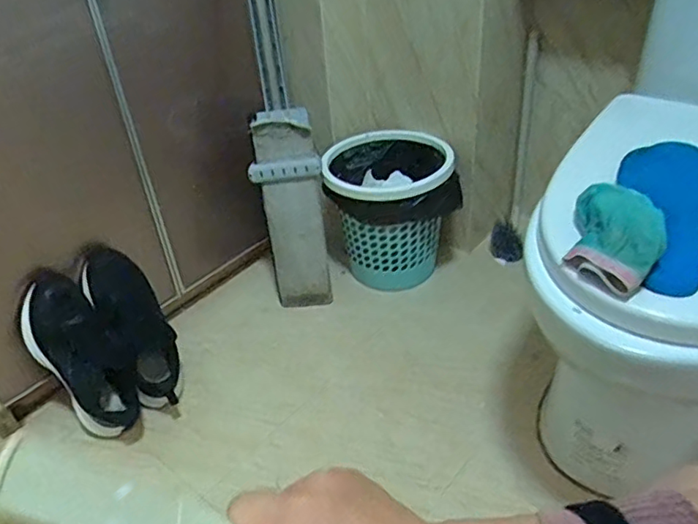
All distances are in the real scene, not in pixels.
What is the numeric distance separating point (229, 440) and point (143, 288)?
31.2cm

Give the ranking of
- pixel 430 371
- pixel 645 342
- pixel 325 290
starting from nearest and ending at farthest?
pixel 645 342 → pixel 430 371 → pixel 325 290

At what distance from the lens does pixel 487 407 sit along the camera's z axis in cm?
98.5

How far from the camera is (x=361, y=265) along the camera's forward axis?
4.019ft

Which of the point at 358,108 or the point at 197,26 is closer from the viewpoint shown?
the point at 197,26

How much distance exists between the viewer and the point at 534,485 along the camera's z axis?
0.883 m

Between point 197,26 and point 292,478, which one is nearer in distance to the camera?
point 292,478

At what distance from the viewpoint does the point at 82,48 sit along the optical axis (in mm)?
913

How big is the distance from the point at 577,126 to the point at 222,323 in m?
0.840

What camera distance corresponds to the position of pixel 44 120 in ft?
3.181

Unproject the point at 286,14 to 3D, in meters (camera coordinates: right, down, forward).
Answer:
(-0.124, -0.491, 1.148)

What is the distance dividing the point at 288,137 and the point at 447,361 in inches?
20.47

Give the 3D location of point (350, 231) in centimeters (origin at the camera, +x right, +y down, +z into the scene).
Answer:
(0.2, -6.2, 118.5)

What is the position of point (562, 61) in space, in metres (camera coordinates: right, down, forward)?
(0.431, -0.405, 1.167)

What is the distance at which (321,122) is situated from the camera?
1.236m

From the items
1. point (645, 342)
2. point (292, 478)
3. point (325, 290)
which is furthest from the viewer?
point (325, 290)

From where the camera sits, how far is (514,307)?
1.221m

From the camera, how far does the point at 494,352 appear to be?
1.103 metres

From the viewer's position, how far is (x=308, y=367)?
3.603ft

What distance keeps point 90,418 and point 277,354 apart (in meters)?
0.346

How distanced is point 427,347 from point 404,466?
0.275m

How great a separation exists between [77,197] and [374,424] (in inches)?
26.09

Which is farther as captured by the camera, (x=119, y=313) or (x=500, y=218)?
(x=500, y=218)
